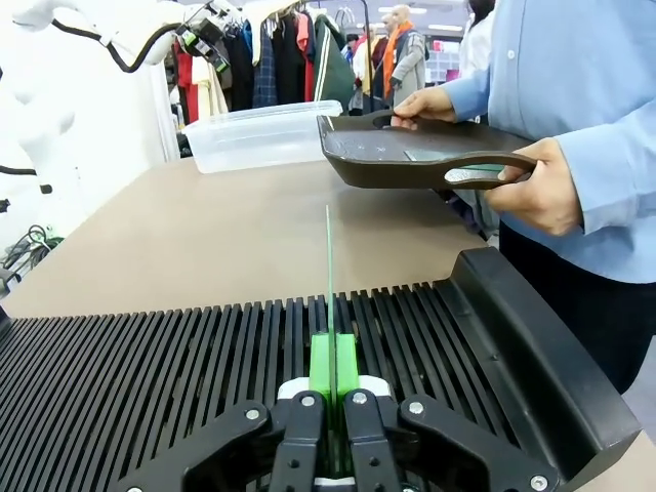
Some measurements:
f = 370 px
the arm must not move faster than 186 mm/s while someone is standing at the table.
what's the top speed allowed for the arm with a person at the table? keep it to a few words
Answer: 186 mm/s
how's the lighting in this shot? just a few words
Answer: bright, washed out at the left
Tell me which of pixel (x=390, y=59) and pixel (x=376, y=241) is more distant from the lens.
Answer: pixel (x=390, y=59)
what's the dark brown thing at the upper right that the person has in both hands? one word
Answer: tray
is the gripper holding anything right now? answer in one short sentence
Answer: yes, it's holding a thin, flat greenish piece seen edge-on between its green fingertips.
